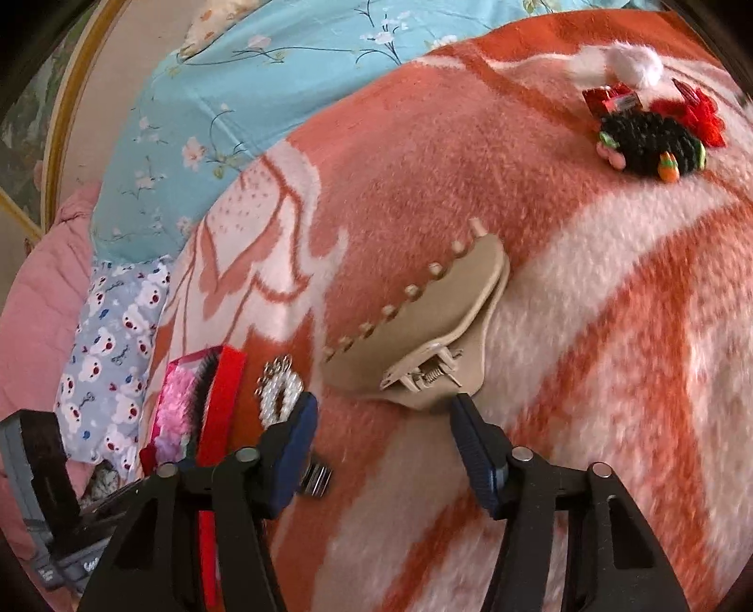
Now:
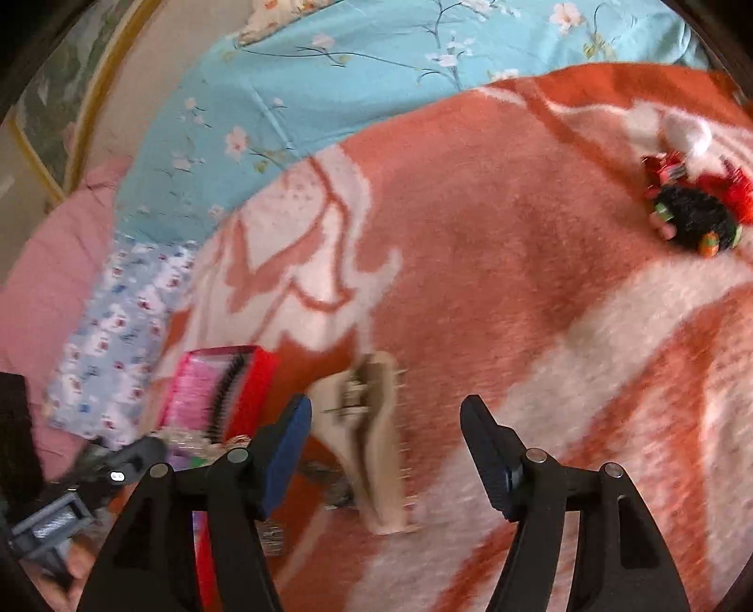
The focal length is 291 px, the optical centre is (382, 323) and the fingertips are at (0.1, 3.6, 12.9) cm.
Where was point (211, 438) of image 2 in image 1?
[193, 440]
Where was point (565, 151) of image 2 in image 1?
[504, 102]
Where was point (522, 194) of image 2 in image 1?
[459, 151]
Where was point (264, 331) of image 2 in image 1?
[234, 330]
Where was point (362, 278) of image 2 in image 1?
[316, 263]
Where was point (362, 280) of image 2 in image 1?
[316, 265]
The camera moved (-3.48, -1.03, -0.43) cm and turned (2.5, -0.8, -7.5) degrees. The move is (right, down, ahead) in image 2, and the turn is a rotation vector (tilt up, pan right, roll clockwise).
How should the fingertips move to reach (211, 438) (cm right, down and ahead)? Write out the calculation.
Same point in image 1: (193, 440)
Lens distortion: too large to triangulate
Depth ≈ 23.8 cm
Right of the camera ≈ -17.2 cm
Down from the camera ≈ 11.5 cm
From the fingertips = (right, down, depth) − fingertips = (-17.2, 11.5, 23.8) − (0.1, 3.6, 12.9) = (-17.3, 7.9, 10.9) cm
Between the fingers? no
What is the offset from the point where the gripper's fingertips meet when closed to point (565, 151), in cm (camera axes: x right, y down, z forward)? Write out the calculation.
Same point in image 1: (504, 102)
Lens distortion: too large to triangulate
Depth ≈ 18.9 cm
Right of the camera ≈ 16.5 cm
Down from the camera ≈ -15.4 cm
From the fingertips = (right, down, depth) − fingertips = (16.5, -15.4, 18.9) − (0.1, 3.6, 12.9) = (16.4, -19.0, 6.0) cm
Between the fingers? no
